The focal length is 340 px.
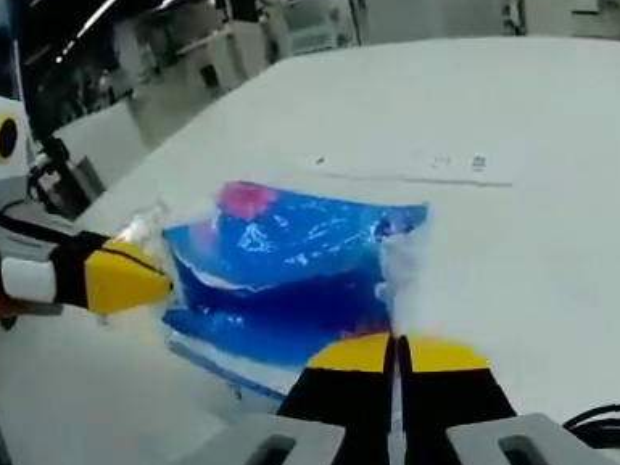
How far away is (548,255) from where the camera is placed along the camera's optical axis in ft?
0.712

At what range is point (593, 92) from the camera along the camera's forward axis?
1.123ft

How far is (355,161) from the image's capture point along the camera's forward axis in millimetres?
409

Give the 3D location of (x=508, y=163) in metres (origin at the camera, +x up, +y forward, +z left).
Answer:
(0.070, 0.308, -0.206)

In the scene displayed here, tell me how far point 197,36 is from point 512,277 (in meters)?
5.595

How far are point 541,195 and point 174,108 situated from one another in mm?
4890

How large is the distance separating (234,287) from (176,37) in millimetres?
5689

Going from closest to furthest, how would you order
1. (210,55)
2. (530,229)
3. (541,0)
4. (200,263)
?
(200,263), (530,229), (541,0), (210,55)

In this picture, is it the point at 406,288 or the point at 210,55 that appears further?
the point at 210,55

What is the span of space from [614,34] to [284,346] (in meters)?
4.807

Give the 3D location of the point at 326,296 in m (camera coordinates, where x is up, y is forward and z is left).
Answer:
(-0.027, 0.142, -0.006)

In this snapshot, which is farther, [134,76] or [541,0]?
[134,76]

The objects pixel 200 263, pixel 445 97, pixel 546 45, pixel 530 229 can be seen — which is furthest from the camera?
pixel 546 45

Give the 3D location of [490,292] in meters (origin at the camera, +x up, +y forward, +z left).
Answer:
(-0.047, 0.219, -0.127)

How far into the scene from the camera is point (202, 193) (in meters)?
0.483

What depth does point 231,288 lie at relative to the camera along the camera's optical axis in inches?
6.42

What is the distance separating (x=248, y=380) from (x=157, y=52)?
18.727 feet

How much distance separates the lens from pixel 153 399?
250 millimetres

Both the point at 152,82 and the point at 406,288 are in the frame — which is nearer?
the point at 406,288

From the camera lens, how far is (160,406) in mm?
244

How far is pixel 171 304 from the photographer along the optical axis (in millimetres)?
180

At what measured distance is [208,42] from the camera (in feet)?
12.446

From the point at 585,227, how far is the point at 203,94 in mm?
4894
